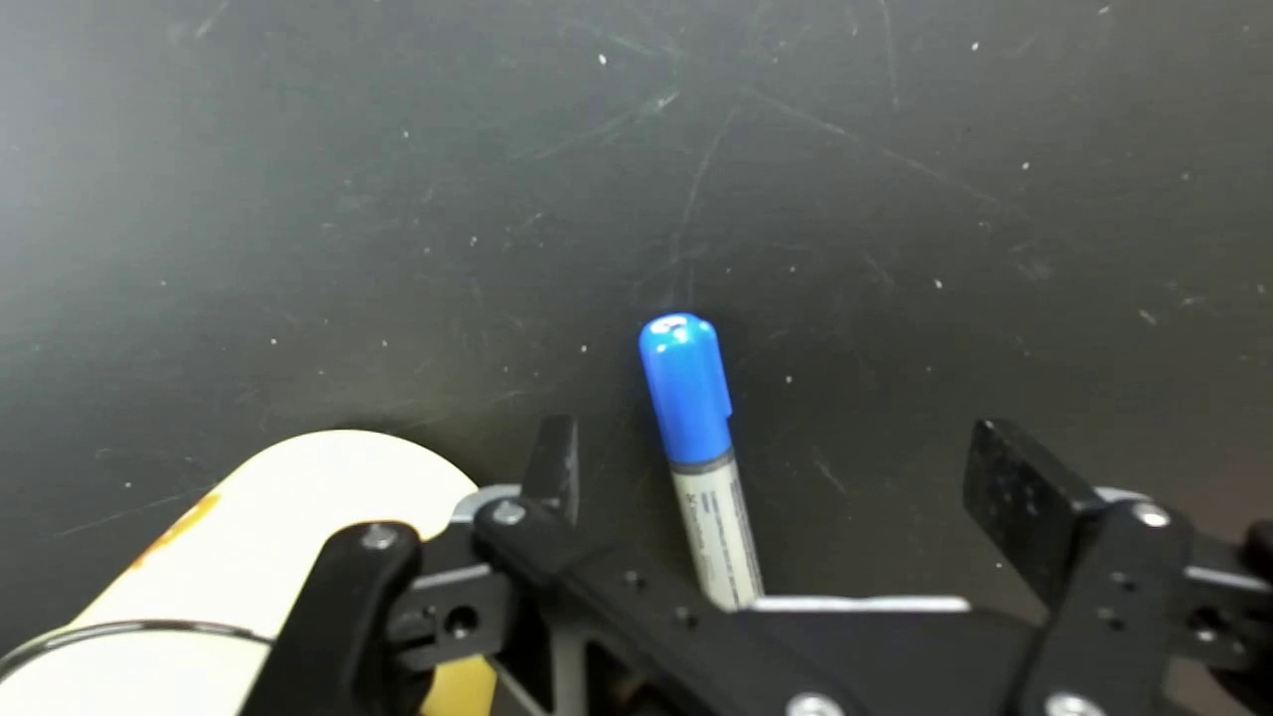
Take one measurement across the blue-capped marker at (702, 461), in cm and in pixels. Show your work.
True size: about 1.7 cm
Opposite edges: (671, 469), (733, 455)
Size in the image = sqrt((733 - 671)^2 + (469 - 455)^2) = 64 px
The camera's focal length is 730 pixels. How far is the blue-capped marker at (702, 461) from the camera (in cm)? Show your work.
Distance from the camera = focal length * true size / size in the image = 730 * 1.7 / 64 = 19.4 cm
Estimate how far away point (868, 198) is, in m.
0.19
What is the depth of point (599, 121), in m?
0.18
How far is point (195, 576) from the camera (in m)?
0.14
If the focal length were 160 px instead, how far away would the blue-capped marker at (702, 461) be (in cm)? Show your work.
Distance from the camera = focal length * true size / size in the image = 160 * 1.7 / 64 = 4.2 cm
